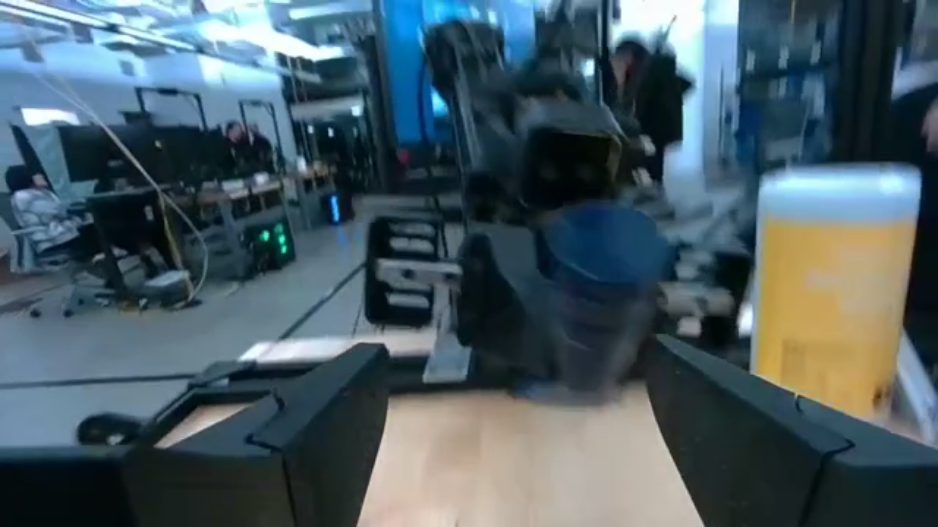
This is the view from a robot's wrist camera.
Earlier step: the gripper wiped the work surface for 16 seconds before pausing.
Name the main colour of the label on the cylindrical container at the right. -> Yellow-orange
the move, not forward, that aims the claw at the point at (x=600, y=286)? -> 1.0 inches to the right, then 0.3 inches up
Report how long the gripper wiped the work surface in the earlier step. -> The gripper wiped the work surface for 16 seconds.
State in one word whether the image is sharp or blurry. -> Blurry
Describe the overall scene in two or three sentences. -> A pair of dark gripper fingers reaches over a light wooden surface, with a dark blue-topped object and a cylindrical container just beyond. Behind them is some robotic equipment in a large indoor workspace. Desks with monitors and a few people can be seen in the background.
